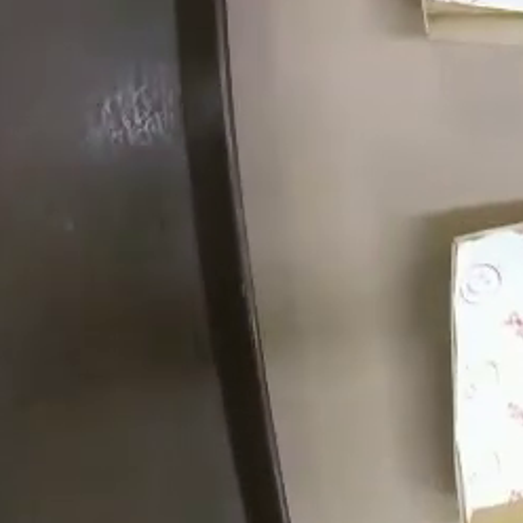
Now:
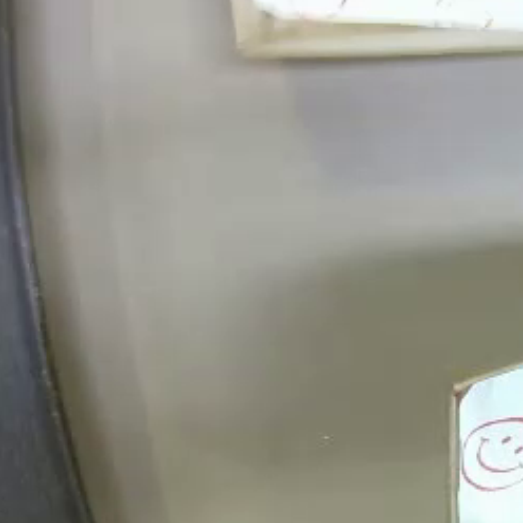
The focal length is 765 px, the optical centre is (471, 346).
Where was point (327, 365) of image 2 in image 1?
[451, 280]
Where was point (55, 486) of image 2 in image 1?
[219, 383]
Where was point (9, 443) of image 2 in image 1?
[180, 348]
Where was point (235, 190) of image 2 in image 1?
[388, 139]
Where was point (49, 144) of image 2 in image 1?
[230, 92]
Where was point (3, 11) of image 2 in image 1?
out of view
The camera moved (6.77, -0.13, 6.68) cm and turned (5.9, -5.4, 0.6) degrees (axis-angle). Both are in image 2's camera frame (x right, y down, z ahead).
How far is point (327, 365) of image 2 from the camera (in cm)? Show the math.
In image 1: (451, 280)
Lens distortion: small
Corrected for the turn = (451, 280) rotated by (-5.9, 5.4, -0.6) degrees = (523, 359)
Disparity in x = 523 - 327 = 196 px
Pixels from centre = 523 - 471 = 52 px
Depth = (focal length · move right - pixels from centre · move ahead) / disparity = (765 · 6.77 - 52 · 6.68) / 196 = (5179.05 - 347.36) / 196 = 4831.69 / 196 = 24.7 cm
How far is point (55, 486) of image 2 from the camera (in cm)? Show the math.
In image 1: (219, 383)
Lens distortion: too large to triangulate
Depth by eye ≈ 22.8 cm
